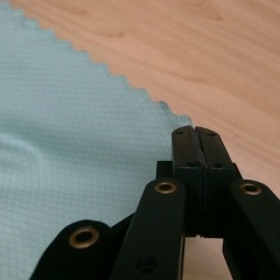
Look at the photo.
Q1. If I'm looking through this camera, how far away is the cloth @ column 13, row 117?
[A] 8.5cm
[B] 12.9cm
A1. [B] 12.9cm

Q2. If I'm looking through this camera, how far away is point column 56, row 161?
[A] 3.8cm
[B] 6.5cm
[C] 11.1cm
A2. [C] 11.1cm

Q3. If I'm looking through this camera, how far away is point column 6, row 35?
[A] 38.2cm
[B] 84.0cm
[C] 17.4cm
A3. [C] 17.4cm

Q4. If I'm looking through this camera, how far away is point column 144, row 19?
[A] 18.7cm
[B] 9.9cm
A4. [A] 18.7cm

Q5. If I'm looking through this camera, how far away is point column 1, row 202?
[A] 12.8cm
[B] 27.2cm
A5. [A] 12.8cm

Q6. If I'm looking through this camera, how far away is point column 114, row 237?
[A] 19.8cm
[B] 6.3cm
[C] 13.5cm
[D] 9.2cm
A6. [B] 6.3cm

